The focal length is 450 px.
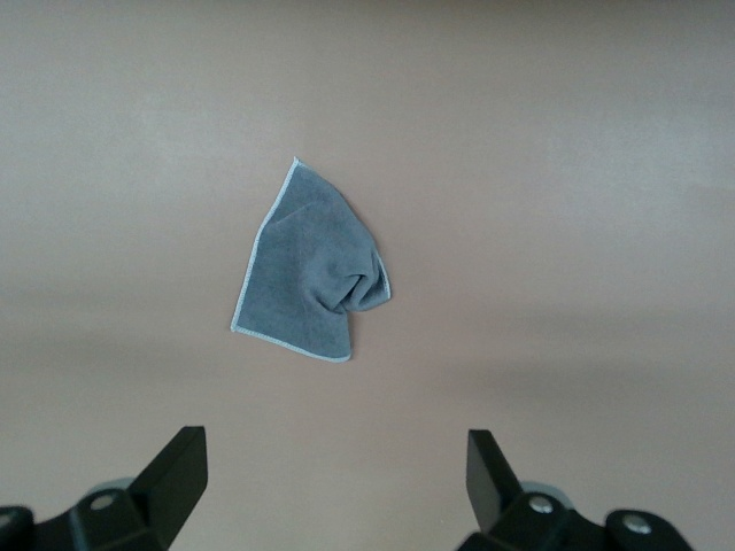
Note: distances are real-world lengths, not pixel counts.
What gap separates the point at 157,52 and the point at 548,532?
608mm

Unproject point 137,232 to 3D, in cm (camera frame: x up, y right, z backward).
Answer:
(5.6, -29.3, -55.5)

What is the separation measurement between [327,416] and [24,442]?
0.420 m

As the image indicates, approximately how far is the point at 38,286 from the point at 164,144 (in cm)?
25.2

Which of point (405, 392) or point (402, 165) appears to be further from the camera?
point (405, 392)

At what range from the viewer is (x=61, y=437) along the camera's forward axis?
0.601 meters

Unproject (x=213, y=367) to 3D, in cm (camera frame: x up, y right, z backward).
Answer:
(-11.9, -20.6, -58.1)

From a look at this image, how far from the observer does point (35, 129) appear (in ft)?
1.768

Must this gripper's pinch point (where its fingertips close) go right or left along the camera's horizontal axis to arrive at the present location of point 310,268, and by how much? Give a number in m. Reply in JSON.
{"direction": "left", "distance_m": 0.058}

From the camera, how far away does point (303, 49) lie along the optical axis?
0.517m

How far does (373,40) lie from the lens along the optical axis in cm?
51.3

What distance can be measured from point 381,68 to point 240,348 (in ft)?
1.271

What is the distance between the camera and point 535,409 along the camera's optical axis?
0.576 meters

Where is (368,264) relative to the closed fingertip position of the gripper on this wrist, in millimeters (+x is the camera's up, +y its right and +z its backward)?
(75, 8, -360)

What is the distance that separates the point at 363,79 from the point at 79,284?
1.446ft

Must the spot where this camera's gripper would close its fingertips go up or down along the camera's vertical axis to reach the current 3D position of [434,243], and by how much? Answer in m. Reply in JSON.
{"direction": "up", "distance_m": 0.101}

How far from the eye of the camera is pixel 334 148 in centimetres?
53.4

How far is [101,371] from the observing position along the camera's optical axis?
0.585 m

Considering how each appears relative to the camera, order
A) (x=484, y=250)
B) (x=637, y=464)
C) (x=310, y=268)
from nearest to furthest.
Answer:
(x=310, y=268), (x=484, y=250), (x=637, y=464)

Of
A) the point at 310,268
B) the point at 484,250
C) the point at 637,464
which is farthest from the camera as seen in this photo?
the point at 637,464

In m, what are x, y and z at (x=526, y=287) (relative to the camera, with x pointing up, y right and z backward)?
(-0.013, 0.194, -0.552)

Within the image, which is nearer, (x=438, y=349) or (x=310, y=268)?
(x=310, y=268)

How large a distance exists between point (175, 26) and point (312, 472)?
0.584 m

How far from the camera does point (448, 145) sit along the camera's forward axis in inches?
20.83

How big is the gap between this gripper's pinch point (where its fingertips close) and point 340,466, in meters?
0.476

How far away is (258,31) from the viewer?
0.515 metres

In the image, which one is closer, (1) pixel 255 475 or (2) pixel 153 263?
(2) pixel 153 263
